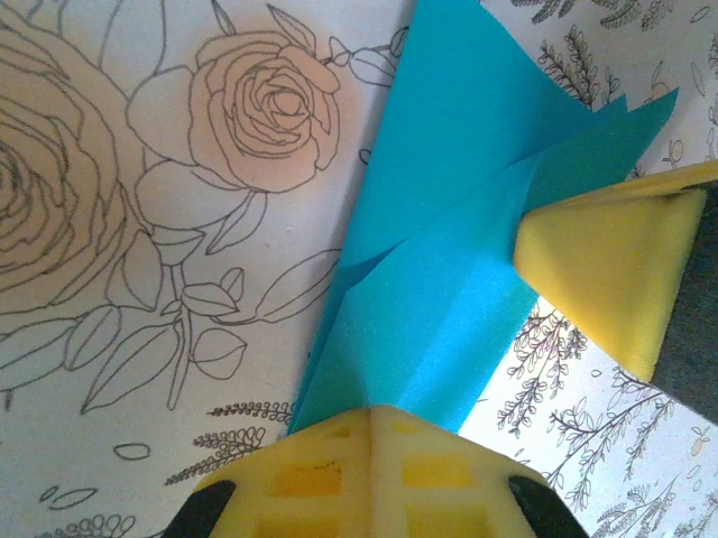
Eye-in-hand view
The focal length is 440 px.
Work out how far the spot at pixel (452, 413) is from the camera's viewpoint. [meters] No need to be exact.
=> ~0.11 m
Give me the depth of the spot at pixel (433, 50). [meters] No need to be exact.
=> ~0.08 m
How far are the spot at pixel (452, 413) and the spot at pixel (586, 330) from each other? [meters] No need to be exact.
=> ~0.04 m
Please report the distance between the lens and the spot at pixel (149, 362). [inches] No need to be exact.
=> ~3 in
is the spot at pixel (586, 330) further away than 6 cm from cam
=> yes
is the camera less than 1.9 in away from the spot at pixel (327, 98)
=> no
